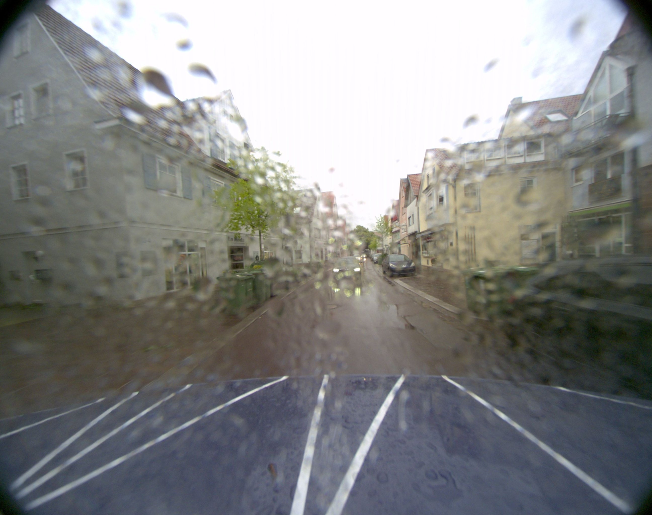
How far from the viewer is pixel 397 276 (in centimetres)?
1456

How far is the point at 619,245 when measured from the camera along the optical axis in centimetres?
1210

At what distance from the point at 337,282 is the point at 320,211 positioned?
21700 millimetres

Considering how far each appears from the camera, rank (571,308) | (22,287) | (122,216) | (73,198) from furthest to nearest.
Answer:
(22,287)
(73,198)
(122,216)
(571,308)

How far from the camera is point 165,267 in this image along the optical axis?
9.62m

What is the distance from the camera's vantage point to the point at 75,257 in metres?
8.41

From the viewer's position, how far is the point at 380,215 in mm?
31531

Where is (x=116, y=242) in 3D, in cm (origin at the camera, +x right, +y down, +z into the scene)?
(-724, -61, 786)

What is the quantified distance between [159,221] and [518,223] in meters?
19.4

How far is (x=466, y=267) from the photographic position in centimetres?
1508

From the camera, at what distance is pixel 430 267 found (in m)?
21.2

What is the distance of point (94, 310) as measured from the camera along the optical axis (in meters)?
7.67

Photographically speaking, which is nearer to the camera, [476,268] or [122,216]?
[122,216]

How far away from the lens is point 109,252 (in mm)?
7977

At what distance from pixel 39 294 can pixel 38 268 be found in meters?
1.07

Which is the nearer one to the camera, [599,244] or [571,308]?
[571,308]

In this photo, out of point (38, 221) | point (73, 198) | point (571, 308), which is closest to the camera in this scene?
point (571, 308)

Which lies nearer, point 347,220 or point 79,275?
point 79,275

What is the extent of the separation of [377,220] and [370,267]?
692 centimetres

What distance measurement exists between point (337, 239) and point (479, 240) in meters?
35.6

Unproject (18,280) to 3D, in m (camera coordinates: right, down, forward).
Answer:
(-12.54, 0.84, 9.29)

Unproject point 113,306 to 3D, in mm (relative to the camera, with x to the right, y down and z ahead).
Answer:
(-7384, 1599, 7922)

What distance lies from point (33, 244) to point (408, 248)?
1416 inches
